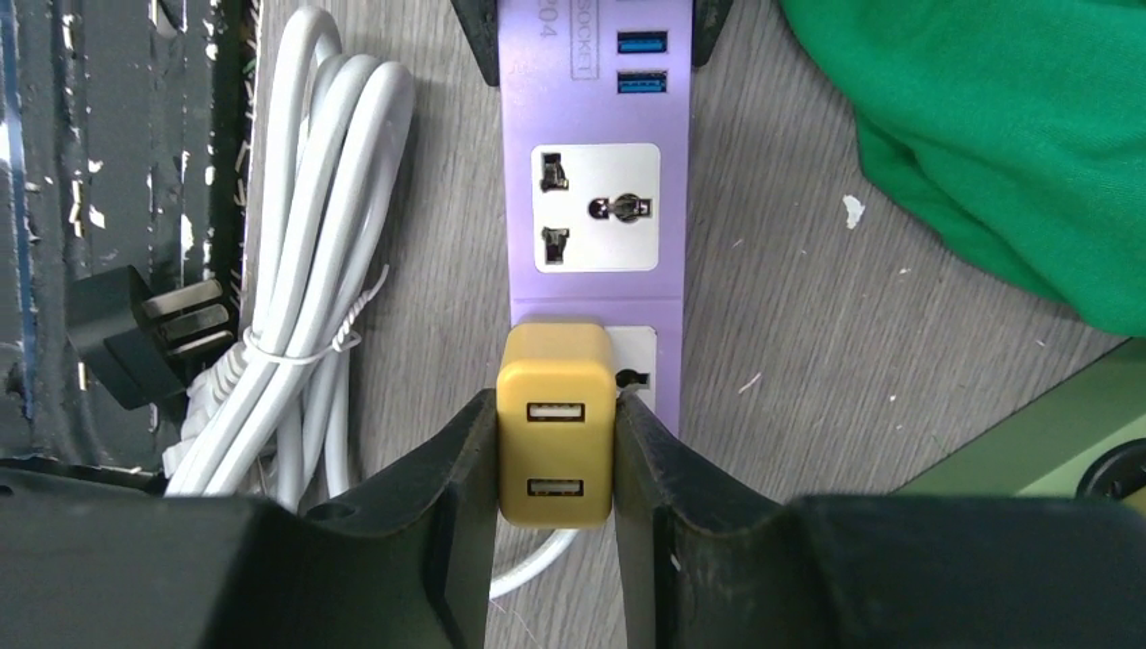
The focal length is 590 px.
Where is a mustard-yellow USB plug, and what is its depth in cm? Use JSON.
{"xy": [554, 377], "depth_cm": 12.4}
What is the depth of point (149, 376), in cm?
17.0
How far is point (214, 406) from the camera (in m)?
0.178
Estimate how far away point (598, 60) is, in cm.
14.5
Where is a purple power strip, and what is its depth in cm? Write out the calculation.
Position in the image: (566, 107)
Endpoints: (507, 217), (685, 217)
Size in pixels = 685 - 507 = 178 px
Physical size ≈ 4.7 cm
Distance from the camera = focal length · physical size / size in pixels = 590 · 4.7 / 178 = 15.6 cm
